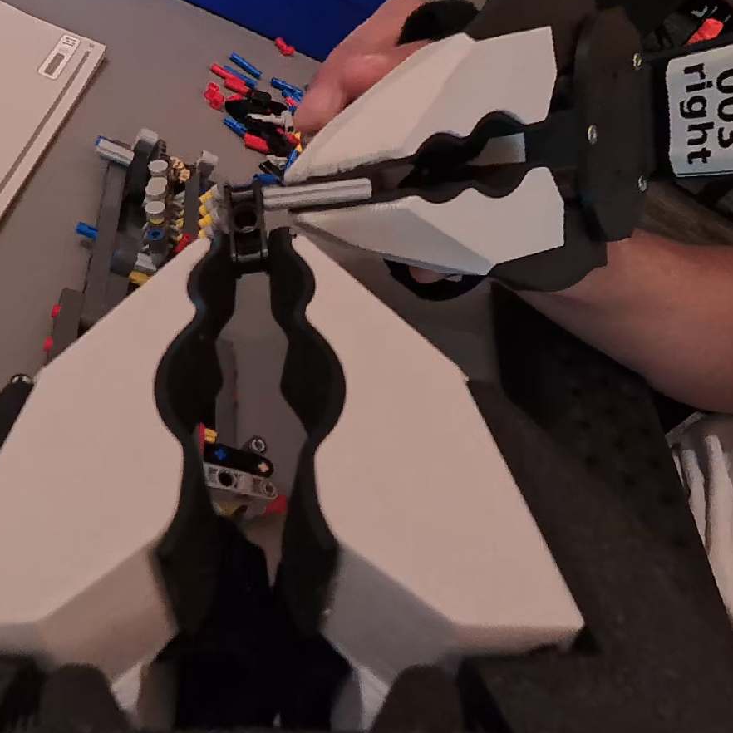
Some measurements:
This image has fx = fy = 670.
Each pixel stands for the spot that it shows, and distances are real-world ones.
Euclidean the point at (216, 363)–the point at (675, 522) - 0.294 metres.
straight-line distance the point at (124, 336) to the point at (671, 423) - 0.439 metres.
farther object (the point at (675, 522) | the point at (70, 502)) - The point at (675, 522).
the point at (679, 696) camera range - 0.067 metres.
farther from viewpoint the point at (216, 363) vs the point at (671, 423) - The point at (671, 423).
